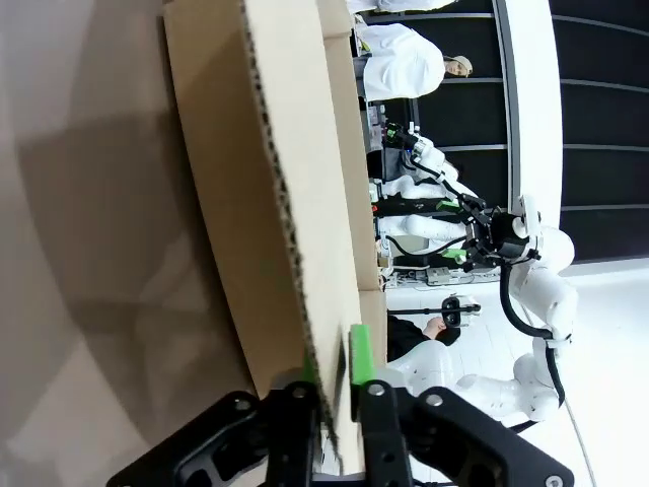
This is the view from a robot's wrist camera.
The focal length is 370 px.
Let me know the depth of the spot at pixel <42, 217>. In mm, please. 117mm
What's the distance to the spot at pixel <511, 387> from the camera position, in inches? 35.1in
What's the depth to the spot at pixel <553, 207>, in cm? 427.5cm
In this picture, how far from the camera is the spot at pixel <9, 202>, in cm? 10.1cm
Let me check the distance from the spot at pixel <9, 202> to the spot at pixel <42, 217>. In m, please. 0.017m
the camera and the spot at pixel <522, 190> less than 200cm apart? no
